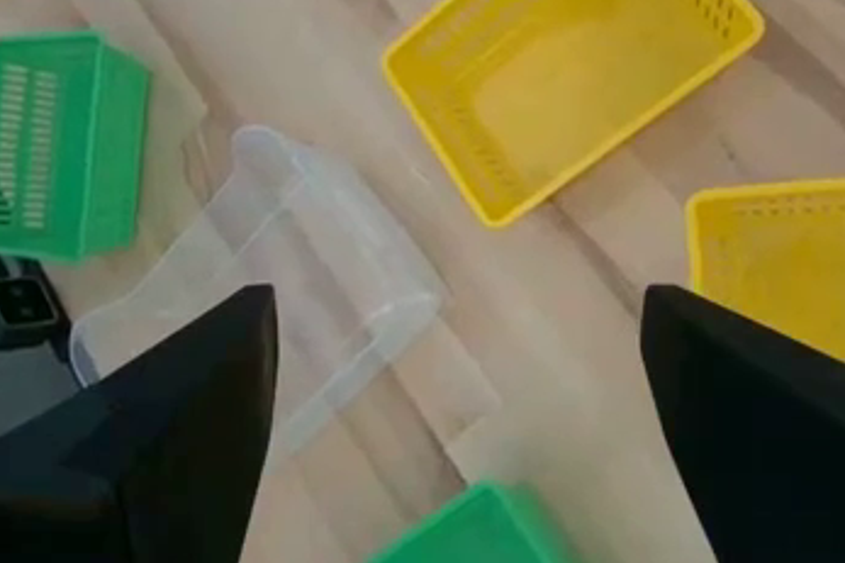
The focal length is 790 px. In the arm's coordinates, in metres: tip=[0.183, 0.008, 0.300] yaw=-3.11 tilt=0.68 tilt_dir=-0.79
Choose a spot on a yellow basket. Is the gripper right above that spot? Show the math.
Yellow basket: at (600, 18)
Going straight down, the gripper lands at: (728, 284)
Error right in the picture ≈ -0.056 m
Error up in the picture ≈ 0.141 m
Picture right, in the arm's axes = (cos(yaw), sin(yaw)) = (cos(-3.11), sin(-3.11)) = (-1.000, -0.032)
Picture up, in the arm's axes = (-sin(yaw), cos(yaw)) = (0.032, -1.000)
Move = error right × picture right + error up × picture up = -0.056 × (-1.000, -0.032) + 0.141 × (0.032, -1.000) = (0.061, -0.139) m
Target = tip + move = (0.183, 0.008) + (0.061, -0.139) = (0.244, -0.131) m
Length of the move = √(0.061² + (-0.139)²) = 0.152 m
Lined up (within 0.02 m)? 0.152 ≥ 0.02, so no
